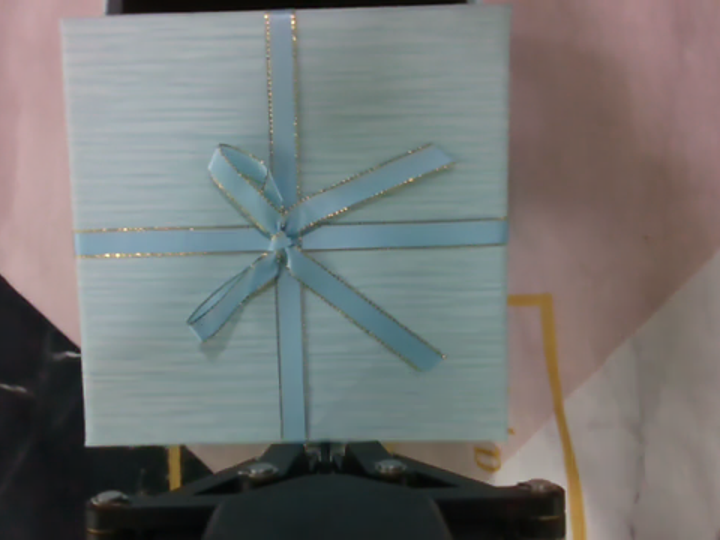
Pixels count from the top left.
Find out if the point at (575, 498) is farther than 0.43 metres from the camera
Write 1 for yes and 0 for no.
0
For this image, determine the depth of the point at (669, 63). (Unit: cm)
approximately 33.3 centimetres
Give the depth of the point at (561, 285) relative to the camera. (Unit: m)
approximately 0.312 metres
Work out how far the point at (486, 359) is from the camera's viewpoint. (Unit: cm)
approximately 23.8 centimetres
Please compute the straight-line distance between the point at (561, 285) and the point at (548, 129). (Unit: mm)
approximately 75 millimetres
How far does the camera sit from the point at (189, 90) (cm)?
approximately 22.7 centimetres
